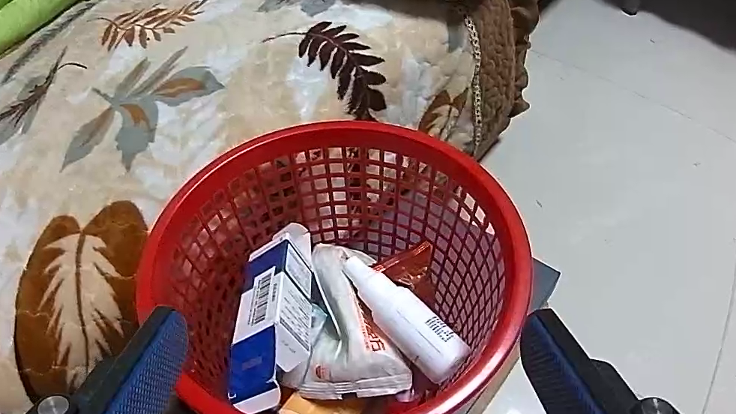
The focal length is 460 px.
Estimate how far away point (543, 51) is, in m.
1.199
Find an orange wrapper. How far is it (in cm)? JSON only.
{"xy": [321, 412], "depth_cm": 27.6}
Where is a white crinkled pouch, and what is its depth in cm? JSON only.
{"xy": [355, 343], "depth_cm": 26.7}
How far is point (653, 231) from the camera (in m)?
0.743
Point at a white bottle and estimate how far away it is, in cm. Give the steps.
Location: (408, 320)
Endpoints: (384, 332), (418, 298)
Apparent size = √((418 − 384)² + (332 − 298)²) = 48 px
Real size ≈ 2.9 cm
Depth = focal length × real size ÷ apparent size = 460 × 2.9 ÷ 48 = 27.8 cm
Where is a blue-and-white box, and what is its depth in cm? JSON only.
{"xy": [273, 320], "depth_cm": 22.9}
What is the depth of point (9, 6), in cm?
54.3
